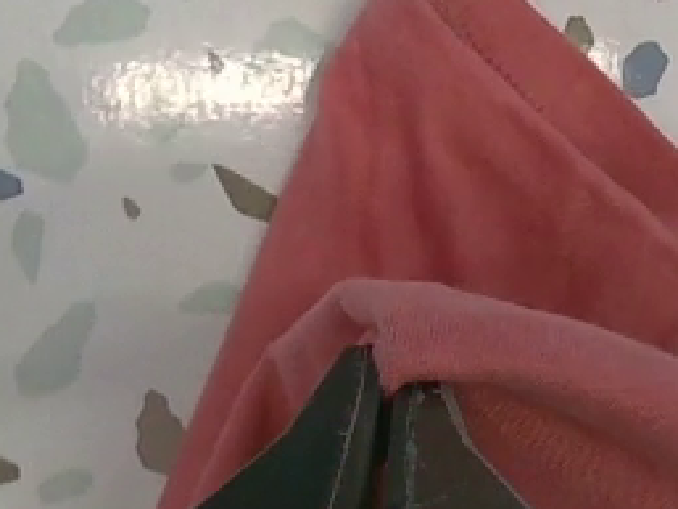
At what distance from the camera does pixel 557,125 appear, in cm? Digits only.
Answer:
24.5
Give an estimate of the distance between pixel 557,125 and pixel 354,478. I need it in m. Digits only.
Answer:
0.164
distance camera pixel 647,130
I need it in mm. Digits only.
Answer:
250
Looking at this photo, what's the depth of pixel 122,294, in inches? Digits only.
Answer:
9.4
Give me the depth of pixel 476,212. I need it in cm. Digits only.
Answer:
24.3
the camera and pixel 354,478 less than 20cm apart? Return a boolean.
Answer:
True
